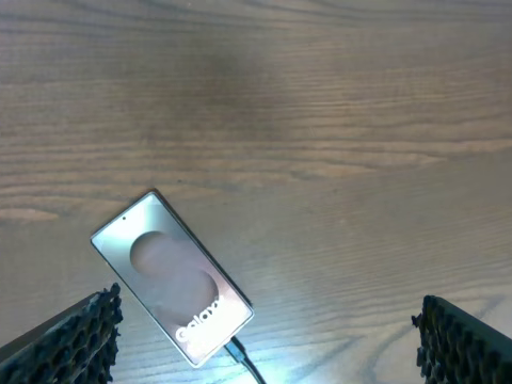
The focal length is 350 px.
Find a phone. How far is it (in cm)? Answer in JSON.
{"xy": [163, 265], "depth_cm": 34.3}
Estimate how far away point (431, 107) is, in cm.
45.1
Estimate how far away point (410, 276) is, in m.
0.405
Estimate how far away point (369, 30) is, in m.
0.452
